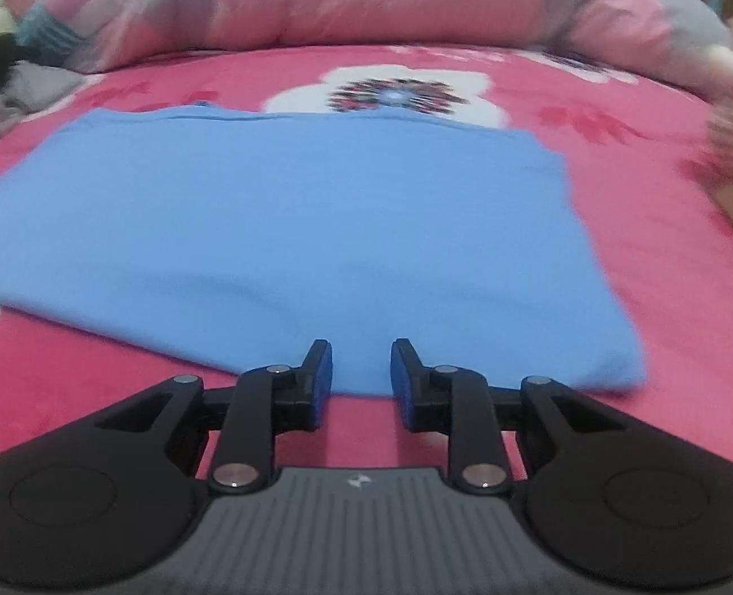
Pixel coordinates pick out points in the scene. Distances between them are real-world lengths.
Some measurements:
Query: What's the as-the-crow-flies distance from the spot at <411, 163> to the spot at <294, 17>? No need to be exact. Spell it out.
Result: Four hundred eight millimetres.
Query: Distance of the spot at <294, 17> from the lens? No need to be exact. Spell it out.
Result: Five hundred fourteen millimetres.
Query: does the spot at <380, 281> sit closer to the lens than the spot at <583, 361> does
Answer yes or no.
Result: No.
Query: Pick the farther one: the spot at <669, 18> or the spot at <287, 252>.
Result: The spot at <669, 18>.
Query: distance from camera to the spot at <411, 163>? No need to be exact. Spell it out.
Result: Two hundred eighty-nine millimetres.
Query: If I'm looking through this camera, how far away is the spot at <210, 12>? No need to be exact. Spell it out.
Result: Five hundred one millimetres.
Query: what's the real distance the spot at <583, 361> to the spot at <380, 281>
No need to be exact. Spell it out.
Result: One hundred one millimetres.
